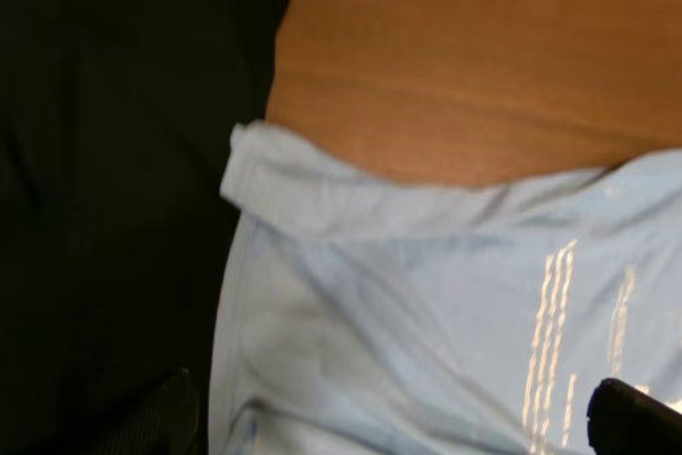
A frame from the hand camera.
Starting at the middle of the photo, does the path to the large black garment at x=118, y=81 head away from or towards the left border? Towards
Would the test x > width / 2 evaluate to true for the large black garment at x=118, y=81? No
